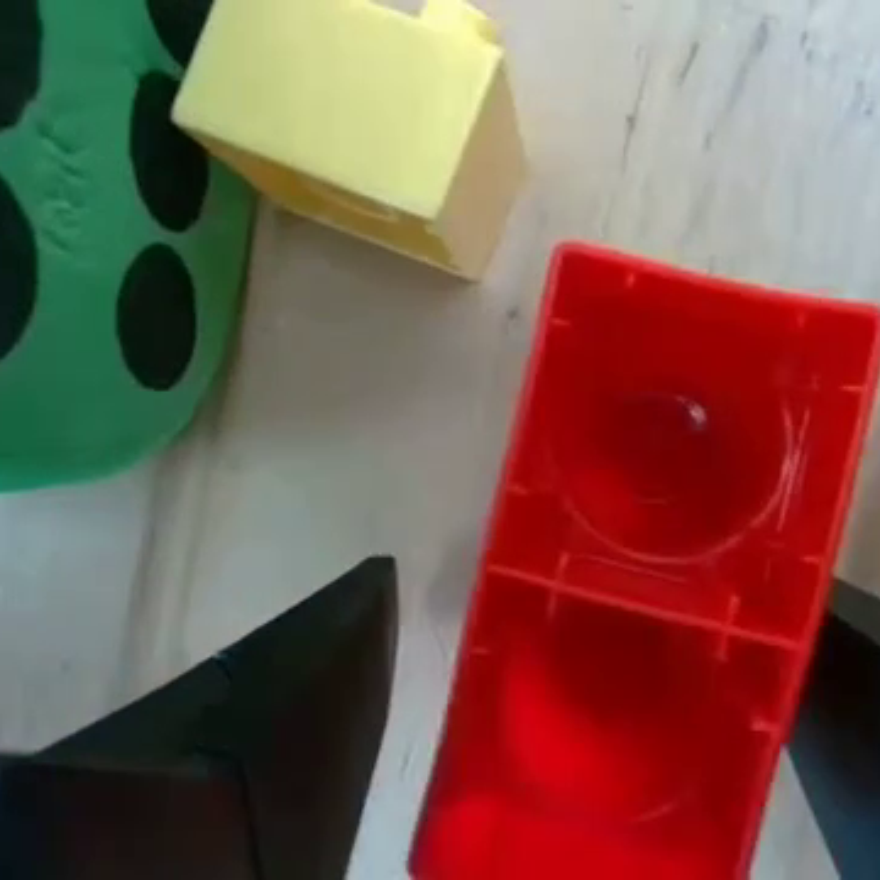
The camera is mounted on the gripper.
> In the camera view, does sliding the small yellow brick located at x=365, y=118 away from the red brick located at x=666, y=587 mean moving it right or left?
left
> If you guide a person sharing the camera's view toward the red brick located at x=666, y=587 by clock directions, with 12 straight ahead, is it closer to 3 o'clock or 9 o'clock?
3 o'clock
